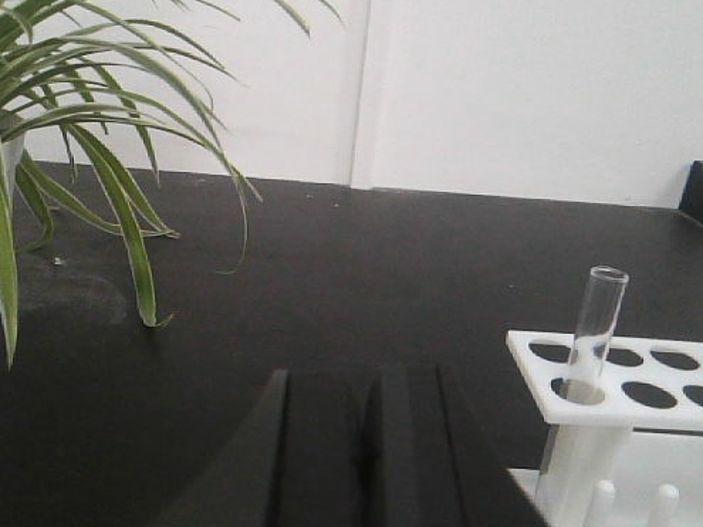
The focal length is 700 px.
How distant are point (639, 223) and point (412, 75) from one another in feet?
1.091

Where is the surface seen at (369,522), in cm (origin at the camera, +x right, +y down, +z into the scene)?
(0.2, 2.9, 8.1)

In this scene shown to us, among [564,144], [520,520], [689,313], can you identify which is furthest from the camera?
[564,144]

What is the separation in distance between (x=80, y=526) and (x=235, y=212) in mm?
443

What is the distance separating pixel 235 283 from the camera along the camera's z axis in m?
0.584

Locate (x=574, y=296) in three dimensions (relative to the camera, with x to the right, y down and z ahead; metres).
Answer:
(0.202, 0.030, 0.636)

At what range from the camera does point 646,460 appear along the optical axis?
320mm

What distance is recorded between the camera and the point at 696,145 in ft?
2.968

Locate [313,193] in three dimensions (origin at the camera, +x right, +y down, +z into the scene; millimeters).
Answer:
(-45, -82, 825)

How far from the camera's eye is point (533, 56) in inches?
32.87

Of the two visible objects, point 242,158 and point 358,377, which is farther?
point 242,158

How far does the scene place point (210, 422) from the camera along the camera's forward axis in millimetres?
413

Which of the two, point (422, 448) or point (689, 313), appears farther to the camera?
point (689, 313)

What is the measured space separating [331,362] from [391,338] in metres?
0.061

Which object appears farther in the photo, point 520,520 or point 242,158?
point 242,158

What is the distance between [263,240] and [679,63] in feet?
1.859

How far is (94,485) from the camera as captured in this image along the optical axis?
358 mm

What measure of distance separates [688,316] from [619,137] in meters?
0.337

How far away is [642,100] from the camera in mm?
871

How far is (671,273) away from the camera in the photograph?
2.348 ft

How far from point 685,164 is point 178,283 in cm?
68.6

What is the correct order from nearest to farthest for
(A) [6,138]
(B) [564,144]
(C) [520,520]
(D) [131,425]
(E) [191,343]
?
(C) [520,520], (D) [131,425], (A) [6,138], (E) [191,343], (B) [564,144]

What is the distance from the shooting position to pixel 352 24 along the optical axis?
79.8 centimetres
